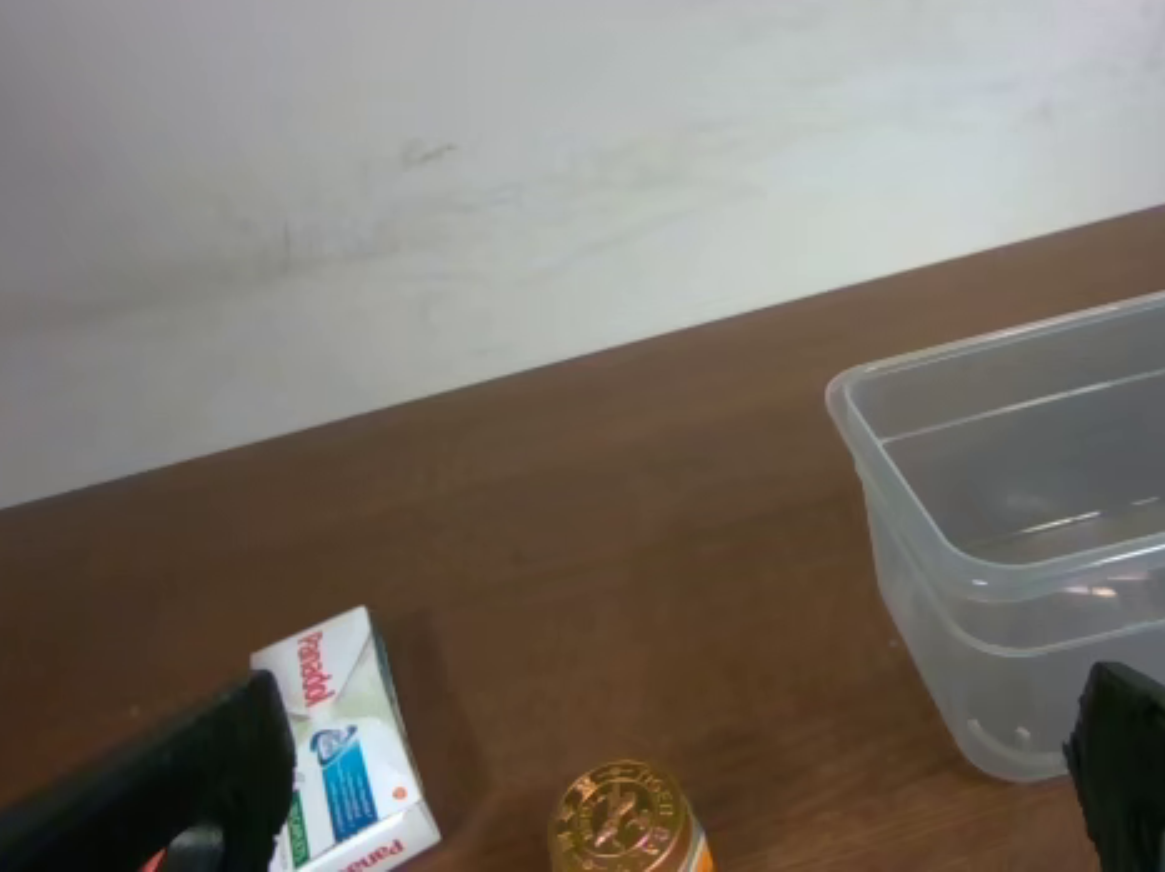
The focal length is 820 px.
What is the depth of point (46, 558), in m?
0.522
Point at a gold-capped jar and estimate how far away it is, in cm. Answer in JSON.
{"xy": [623, 825], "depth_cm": 21.8}
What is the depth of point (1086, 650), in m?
0.223
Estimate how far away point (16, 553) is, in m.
0.534
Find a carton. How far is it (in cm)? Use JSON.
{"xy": [363, 825], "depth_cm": 26.5}
